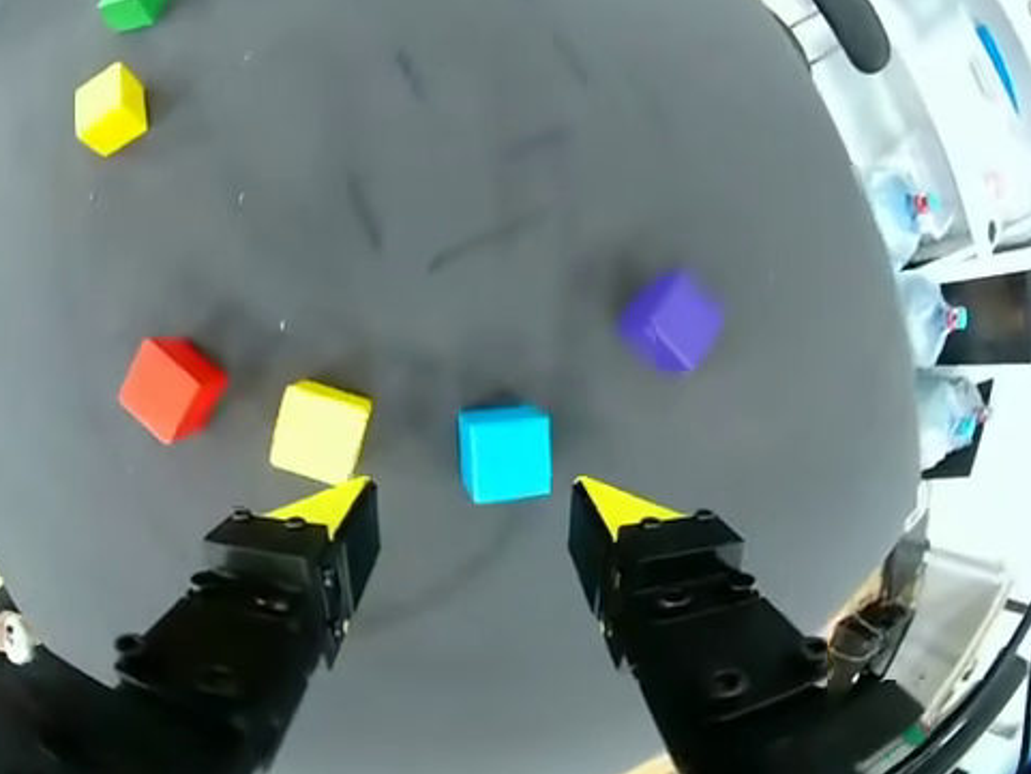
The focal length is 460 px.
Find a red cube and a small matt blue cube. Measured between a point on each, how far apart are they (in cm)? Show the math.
Red cube: pixel (172, 389), depth: about 13.5 cm
Small matt blue cube: pixel (506, 442), depth: about 15.6 cm
Offset across the image: about 12.3 cm
Depth offset = 15.6 - 13.5 = 2.1 cm
Distance = sqrt(offset across the image^2 + depth offset^2) = sqrt(12.3^2 + 2.1^2) = 12.5 cm
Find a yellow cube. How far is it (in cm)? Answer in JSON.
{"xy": [320, 423], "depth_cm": 14.4}
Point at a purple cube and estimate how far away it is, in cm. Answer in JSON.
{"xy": [674, 320], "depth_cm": 17.3}
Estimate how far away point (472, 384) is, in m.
0.186
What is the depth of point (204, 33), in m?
0.171
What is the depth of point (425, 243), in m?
0.186
